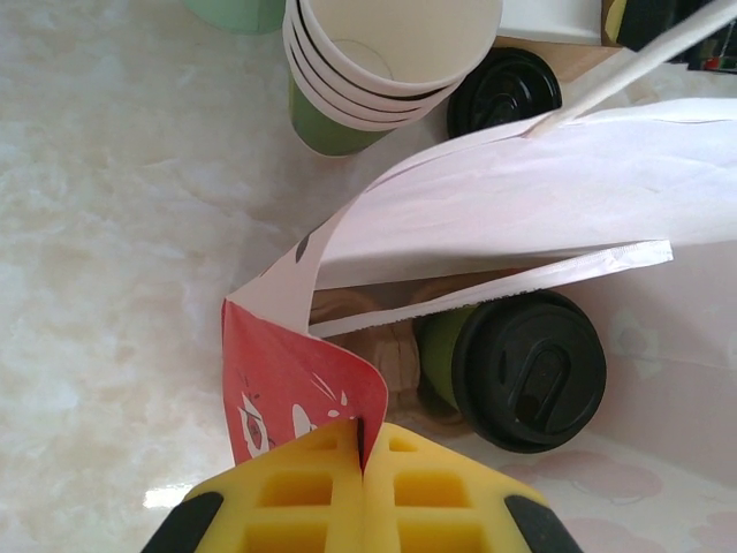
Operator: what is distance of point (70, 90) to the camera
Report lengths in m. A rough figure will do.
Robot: approximately 0.29 meters
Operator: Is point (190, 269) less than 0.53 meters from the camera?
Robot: yes
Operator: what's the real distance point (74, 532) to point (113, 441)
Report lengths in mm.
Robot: approximately 61 millimeters
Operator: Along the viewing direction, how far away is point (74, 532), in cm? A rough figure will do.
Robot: approximately 29 centimeters
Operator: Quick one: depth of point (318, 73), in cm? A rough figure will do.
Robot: approximately 20 centimeters
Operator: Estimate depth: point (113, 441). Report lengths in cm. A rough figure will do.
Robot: approximately 29 centimeters
